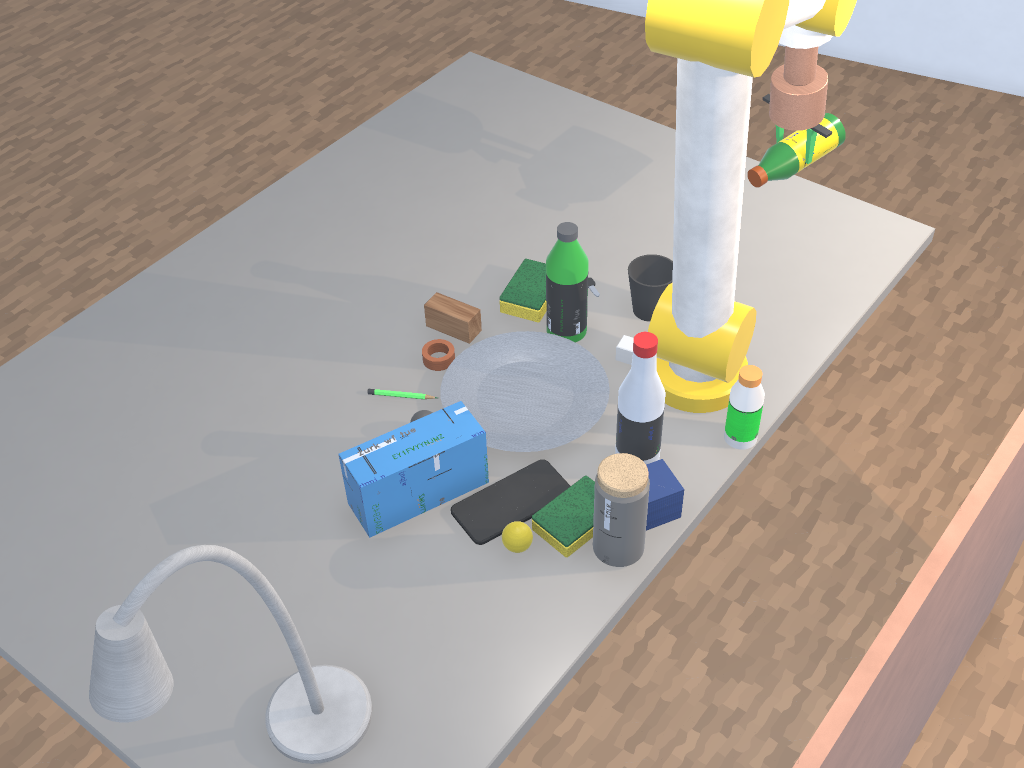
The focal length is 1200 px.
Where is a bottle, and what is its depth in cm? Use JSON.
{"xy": [795, 153], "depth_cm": 178.2}
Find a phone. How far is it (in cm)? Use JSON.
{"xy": [508, 501], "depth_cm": 158.2}
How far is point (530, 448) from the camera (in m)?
1.636
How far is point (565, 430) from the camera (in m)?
1.664
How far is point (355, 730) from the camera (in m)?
1.343
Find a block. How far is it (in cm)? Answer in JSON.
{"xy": [453, 317], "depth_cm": 178.8}
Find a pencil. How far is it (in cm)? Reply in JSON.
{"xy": [399, 394], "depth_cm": 172.9}
